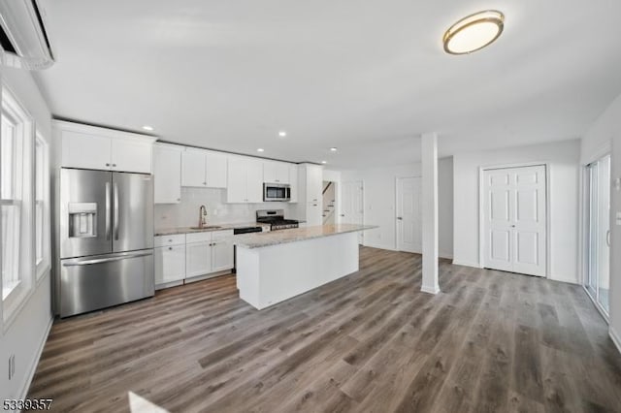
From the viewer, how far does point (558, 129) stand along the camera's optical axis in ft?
11.3

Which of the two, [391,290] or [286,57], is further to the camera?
[391,290]

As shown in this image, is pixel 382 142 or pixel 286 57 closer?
pixel 286 57

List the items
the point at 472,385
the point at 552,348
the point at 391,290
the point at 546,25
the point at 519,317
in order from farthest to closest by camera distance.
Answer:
the point at 391,290 > the point at 519,317 > the point at 552,348 > the point at 472,385 > the point at 546,25

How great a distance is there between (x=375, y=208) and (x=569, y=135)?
165 inches

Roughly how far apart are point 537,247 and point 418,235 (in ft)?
7.57

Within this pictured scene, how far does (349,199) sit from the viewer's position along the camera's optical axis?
7.83 m

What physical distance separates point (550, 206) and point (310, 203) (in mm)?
4584

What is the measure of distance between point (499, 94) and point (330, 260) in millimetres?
3029

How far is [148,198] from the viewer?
135 inches

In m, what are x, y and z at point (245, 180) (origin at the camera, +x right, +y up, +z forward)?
(-1.39, 0.55, 5.16)

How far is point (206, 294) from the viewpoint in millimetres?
3588

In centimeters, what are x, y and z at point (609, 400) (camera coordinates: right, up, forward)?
(206, -134, 167)

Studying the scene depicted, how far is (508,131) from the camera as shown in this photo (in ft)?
11.5

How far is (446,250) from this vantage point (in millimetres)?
5777

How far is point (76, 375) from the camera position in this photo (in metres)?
1.91

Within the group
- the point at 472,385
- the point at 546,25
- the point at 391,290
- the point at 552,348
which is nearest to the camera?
the point at 546,25

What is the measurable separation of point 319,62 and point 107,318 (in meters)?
3.57

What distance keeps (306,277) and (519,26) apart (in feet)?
11.0

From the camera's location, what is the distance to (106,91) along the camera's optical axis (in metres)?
2.24

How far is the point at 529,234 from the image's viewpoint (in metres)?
4.45

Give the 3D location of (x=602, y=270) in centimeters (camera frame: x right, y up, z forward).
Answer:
(383, -85, 320)

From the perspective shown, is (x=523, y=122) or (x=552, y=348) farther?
(x=523, y=122)
